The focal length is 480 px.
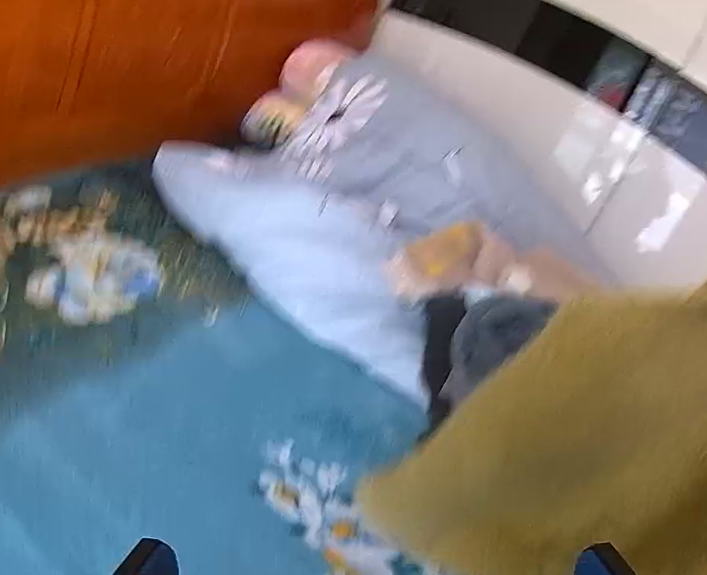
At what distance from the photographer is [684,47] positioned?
117.9 cm

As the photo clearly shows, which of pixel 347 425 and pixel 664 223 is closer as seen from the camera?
pixel 347 425

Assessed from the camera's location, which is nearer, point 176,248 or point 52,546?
point 52,546

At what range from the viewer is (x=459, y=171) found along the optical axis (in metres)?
0.938

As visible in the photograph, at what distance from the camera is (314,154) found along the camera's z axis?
97.8 centimetres

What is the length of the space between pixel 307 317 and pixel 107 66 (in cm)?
64.3

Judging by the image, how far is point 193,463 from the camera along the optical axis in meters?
0.408

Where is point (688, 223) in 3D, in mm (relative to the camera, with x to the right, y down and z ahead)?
(1107, -284, 1323)

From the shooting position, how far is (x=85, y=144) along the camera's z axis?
2.657 feet

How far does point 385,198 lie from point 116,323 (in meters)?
0.576

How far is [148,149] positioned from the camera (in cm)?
96.6

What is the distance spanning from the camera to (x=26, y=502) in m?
0.303

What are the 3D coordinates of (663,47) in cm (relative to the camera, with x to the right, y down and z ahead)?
(99.1, -88.2, 121.8)

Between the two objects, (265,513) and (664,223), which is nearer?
(265,513)

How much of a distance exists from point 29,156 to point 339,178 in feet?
1.958

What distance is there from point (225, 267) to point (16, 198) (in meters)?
0.411

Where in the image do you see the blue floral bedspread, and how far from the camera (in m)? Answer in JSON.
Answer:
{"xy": [53, 477], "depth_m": 0.334}

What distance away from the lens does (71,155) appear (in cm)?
79.2
